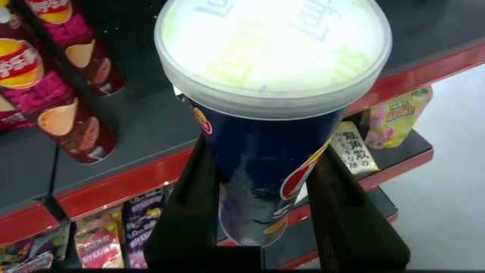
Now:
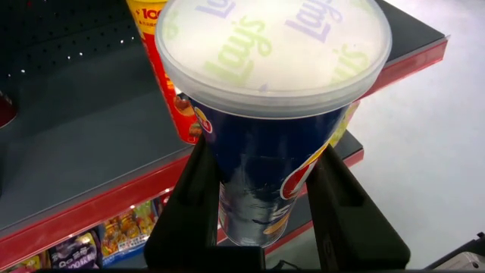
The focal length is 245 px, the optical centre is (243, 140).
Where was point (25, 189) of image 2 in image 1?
[138, 137]
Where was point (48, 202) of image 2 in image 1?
[158, 148]
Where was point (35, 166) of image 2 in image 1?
[144, 121]
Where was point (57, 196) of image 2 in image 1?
[164, 143]
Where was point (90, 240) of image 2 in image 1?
[158, 214]
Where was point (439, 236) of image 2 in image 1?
out of view
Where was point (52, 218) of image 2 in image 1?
[162, 159]
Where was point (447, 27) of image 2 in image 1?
out of view
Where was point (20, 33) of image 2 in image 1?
[133, 18]
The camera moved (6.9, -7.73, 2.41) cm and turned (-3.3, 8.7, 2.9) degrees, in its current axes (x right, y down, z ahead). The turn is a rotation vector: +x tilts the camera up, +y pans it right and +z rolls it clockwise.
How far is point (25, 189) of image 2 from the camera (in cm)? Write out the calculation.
In image 1: (138, 137)
Lens distortion: small
With the camera's turn undone = (138, 137) rotated by (3.3, -8.7, -2.9) degrees = (90, 129)
Disparity in x = 90 - 25 = 65 px
Pixels from centre = 90 - 243 = -153 px
Depth = (focal length * move right - pixels from centre * move ahead) / disparity = (245 * 6.9 - (-153) * 2.41) / 65 = (1690.5 - (-368.73)) / 65 = 2059.23 / 65 = 31.7 cm
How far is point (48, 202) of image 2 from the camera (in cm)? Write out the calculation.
In image 1: (158, 148)
Lens distortion: small
With the camera's turn undone = (158, 148) rotated by (3.3, -8.7, -2.9) degrees = (114, 139)
Disparity in x = 114 - 48 = 66 px
Pixels from centre = 114 - 243 = -129 px
Depth = (focal length * move right - pixels from centre * move ahead) / disparity = (245 * 6.9 - (-129) * 2.41) / 66 = (1690.5 - (-310.89)) / 66 = 2001.39 / 66 = 30.3 cm
